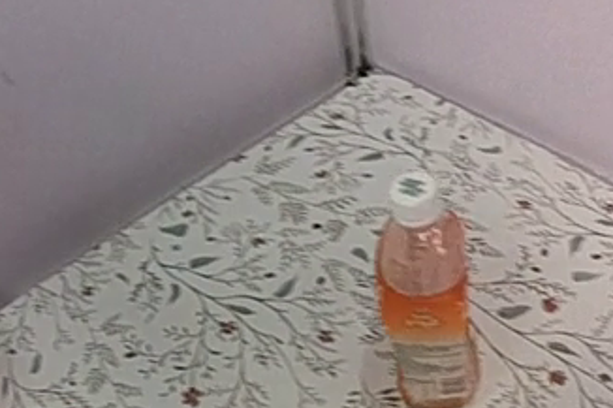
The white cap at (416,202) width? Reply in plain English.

I'd estimate 0.028 meters.

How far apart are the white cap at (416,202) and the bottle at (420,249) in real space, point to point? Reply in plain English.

About 0.034 meters.

